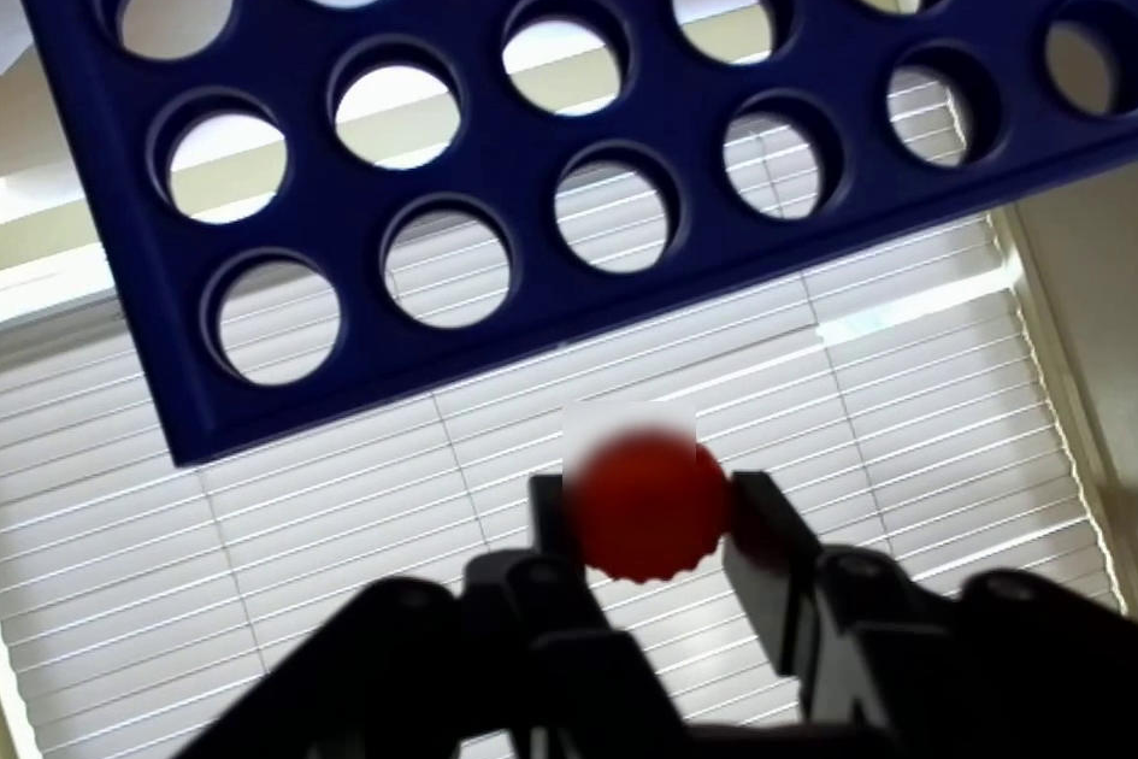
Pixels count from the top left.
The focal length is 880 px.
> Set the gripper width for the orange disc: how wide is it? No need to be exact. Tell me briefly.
Close to 3 centimetres.
